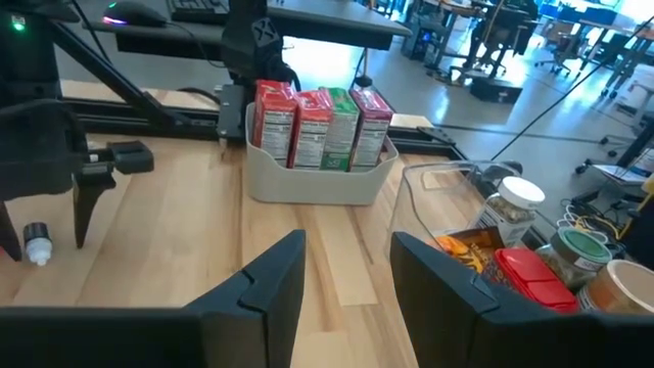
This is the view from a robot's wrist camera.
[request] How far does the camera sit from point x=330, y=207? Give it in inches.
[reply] approx. 17.7 inches
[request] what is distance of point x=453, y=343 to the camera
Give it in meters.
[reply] approx. 0.066 meters
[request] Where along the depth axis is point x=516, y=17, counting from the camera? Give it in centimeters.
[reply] approx. 370.0 centimeters
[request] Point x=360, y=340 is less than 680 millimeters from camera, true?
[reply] yes
